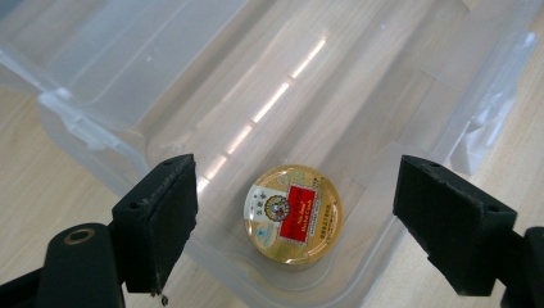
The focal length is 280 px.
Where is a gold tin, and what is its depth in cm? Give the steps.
Position in the image: (294, 214)
Edges: (244, 214), (342, 214)
Size in pixels = 342 - 244 = 98 px
Physical size ~ 6.9 cm
Depth = focal length * physical size / size in pixels = 280 * 6.9 / 98 = 19.7 cm
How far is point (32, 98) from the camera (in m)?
0.26
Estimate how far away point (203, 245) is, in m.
0.22
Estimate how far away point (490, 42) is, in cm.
26.2
